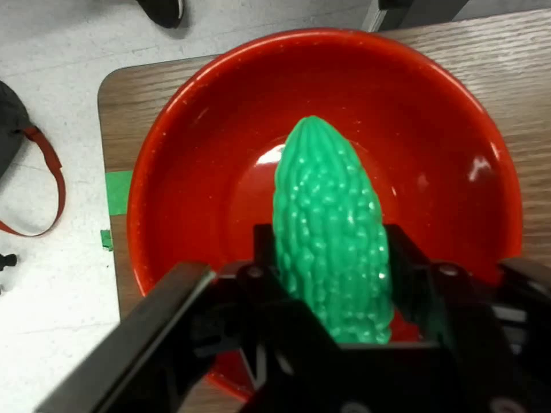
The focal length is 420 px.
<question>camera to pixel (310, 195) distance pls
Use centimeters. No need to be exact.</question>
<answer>I'd say 16 cm.</answer>
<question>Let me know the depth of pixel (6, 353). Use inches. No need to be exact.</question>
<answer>Somewhere near 39 in.</answer>
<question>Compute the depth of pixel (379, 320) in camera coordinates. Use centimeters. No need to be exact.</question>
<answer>Estimated at 15 cm.</answer>
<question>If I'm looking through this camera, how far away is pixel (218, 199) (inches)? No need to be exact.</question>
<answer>9 in from the camera.</answer>
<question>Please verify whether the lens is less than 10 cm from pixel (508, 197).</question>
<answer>no</answer>
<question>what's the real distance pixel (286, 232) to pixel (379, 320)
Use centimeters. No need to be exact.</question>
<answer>roughly 4 cm</answer>
